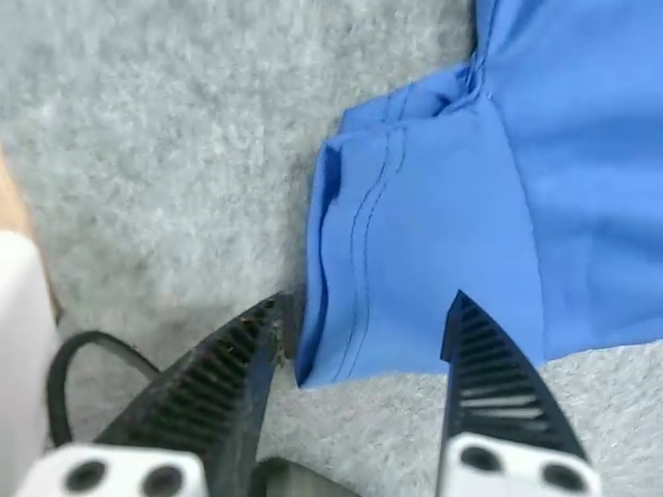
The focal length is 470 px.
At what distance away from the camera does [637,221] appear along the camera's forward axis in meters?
0.180

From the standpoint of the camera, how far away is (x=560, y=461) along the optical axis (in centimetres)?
7.6

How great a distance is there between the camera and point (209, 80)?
12.2 centimetres

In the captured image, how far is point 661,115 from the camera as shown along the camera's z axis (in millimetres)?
161

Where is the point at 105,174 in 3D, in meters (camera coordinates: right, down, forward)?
(-0.058, -0.018, 0.124)

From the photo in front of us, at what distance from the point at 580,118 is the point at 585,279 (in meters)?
0.071

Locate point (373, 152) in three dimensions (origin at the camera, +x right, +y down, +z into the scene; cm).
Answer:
(1.4, -2.6, 13.7)

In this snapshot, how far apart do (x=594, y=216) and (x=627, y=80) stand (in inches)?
1.94

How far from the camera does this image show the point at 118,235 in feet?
0.434

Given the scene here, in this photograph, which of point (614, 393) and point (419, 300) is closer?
point (419, 300)

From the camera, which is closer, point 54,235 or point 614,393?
point 54,235

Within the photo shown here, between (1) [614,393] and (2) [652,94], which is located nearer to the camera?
(2) [652,94]

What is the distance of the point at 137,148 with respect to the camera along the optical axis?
0.124 meters

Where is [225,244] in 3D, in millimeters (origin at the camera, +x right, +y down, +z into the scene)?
(-31, 1, 144)

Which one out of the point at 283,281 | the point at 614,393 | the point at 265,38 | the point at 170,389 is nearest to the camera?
the point at 170,389

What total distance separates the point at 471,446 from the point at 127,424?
5.9 cm

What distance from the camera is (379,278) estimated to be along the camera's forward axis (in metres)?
0.159

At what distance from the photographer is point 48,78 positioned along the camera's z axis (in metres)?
0.111

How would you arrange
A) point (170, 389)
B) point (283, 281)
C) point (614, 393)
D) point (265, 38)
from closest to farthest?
point (170, 389) < point (265, 38) < point (283, 281) < point (614, 393)

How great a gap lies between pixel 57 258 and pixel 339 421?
0.129m

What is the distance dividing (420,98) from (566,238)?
3.42 inches

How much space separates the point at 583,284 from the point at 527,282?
0.100ft

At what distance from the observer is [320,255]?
14.8 centimetres
